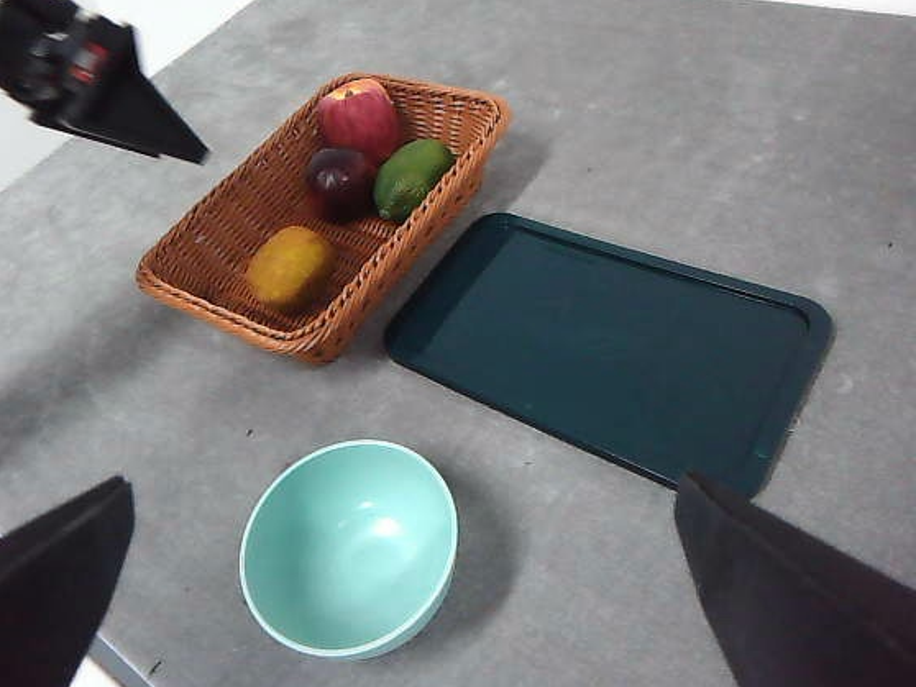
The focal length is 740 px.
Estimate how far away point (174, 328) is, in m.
0.60
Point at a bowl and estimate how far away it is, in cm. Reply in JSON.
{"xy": [348, 550], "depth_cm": 43.9}
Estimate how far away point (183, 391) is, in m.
0.56
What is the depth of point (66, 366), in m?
0.60
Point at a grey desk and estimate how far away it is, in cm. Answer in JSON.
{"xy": [652, 92], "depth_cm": 66.3}
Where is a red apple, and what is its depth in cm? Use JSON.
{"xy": [360, 117], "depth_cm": 61.8}
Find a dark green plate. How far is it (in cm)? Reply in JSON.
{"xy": [604, 340], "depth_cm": 49.9}
